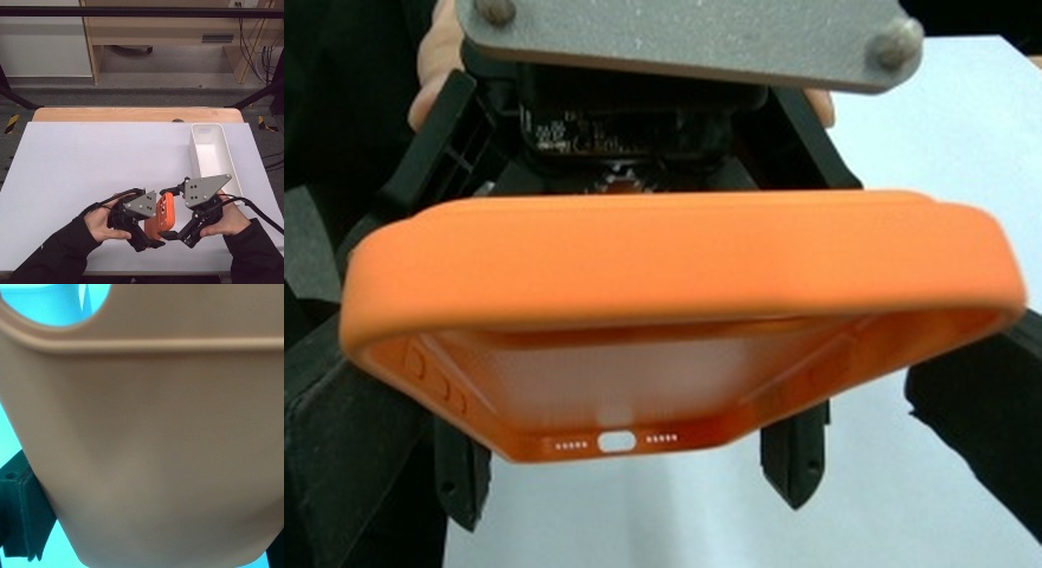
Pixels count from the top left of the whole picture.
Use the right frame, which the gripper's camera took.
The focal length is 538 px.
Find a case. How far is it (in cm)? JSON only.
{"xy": [682, 272], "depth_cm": 5.1}
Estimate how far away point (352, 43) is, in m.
0.244
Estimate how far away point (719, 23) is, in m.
0.072
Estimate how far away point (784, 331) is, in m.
0.085
